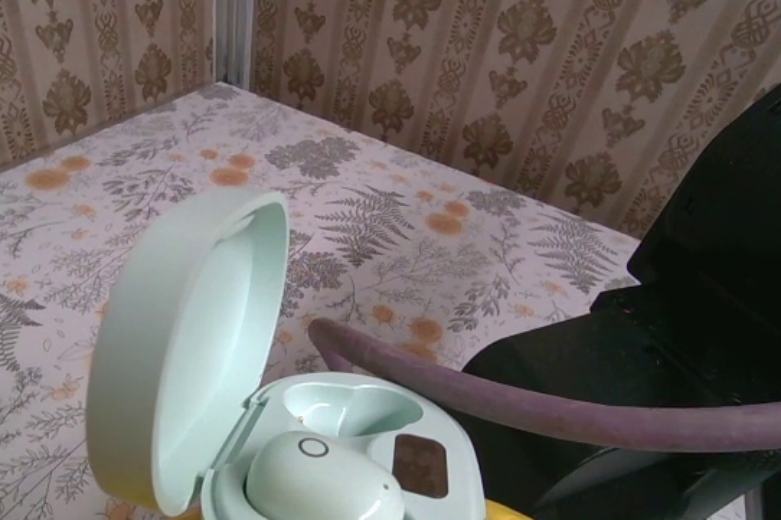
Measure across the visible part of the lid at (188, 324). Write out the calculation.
Actual size ≈ 4.2 cm
Opposite edges: (138, 503), (227, 189)
Size in the image = √((227 - 138)² + (503 - 189)²) = 326 px
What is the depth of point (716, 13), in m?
0.55
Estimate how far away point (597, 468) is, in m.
0.12
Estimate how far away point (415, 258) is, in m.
0.55
